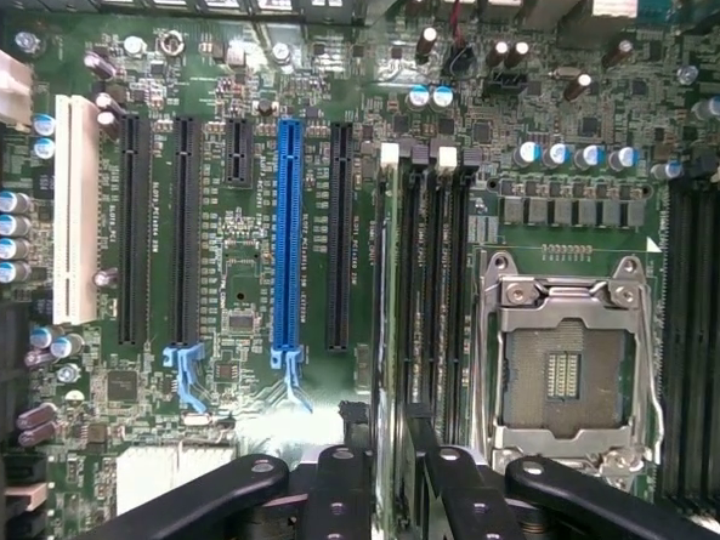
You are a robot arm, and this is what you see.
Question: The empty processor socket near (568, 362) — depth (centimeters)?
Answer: Its depth is about 19.9 cm.

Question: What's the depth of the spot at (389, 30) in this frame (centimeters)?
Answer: About 19.5 cm.

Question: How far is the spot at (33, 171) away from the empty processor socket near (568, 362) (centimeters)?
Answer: Just about 23.1 cm.

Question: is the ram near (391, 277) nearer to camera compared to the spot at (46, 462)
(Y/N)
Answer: Y.

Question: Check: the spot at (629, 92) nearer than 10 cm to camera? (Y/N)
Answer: N.

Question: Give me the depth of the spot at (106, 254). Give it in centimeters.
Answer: Somewhere near 19.3 cm.

